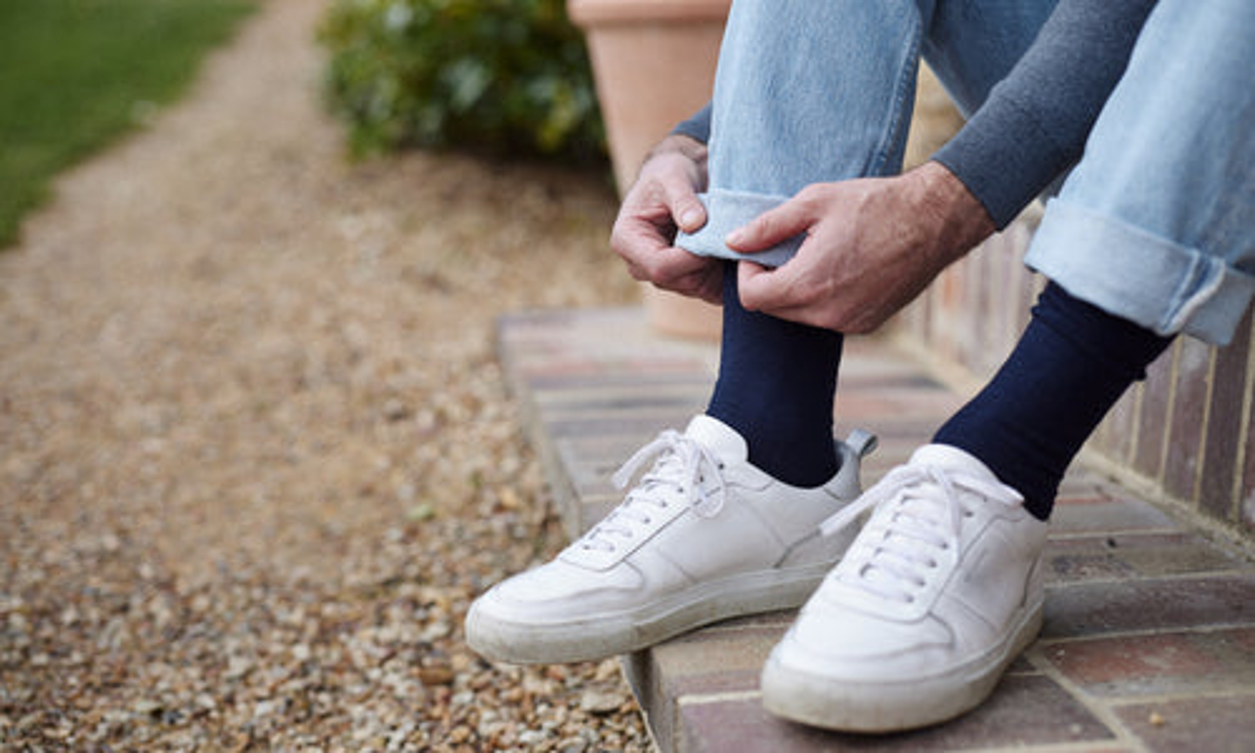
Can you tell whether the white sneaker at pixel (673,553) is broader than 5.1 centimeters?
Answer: Yep.
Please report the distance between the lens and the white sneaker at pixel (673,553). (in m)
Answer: Close to 1.057 meters.
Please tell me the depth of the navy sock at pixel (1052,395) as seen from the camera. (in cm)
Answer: Close to 95.8 centimeters.
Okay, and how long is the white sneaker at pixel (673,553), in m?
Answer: 0.282 meters, roughly.
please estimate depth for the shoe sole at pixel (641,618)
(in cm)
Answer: It's 104.8 centimeters away.
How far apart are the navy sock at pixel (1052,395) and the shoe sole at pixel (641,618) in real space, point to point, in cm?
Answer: roughly 28.5 centimeters
